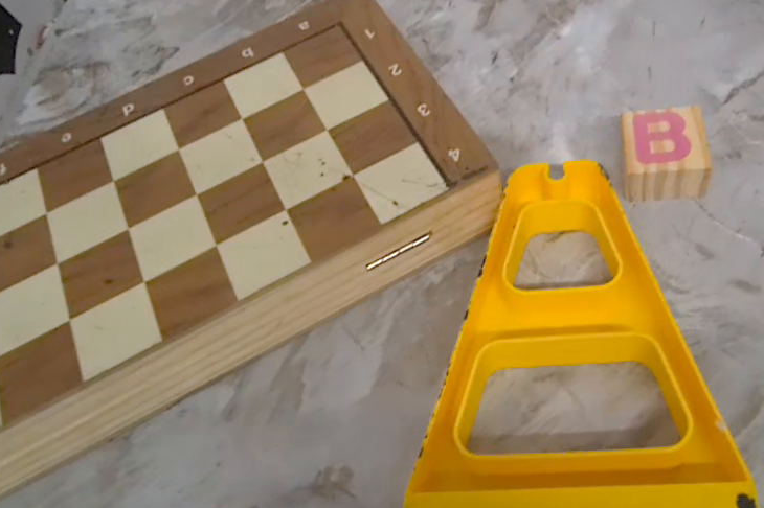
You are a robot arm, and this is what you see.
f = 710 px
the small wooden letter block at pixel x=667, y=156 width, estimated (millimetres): 31
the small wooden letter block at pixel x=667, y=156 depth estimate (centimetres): 25.6
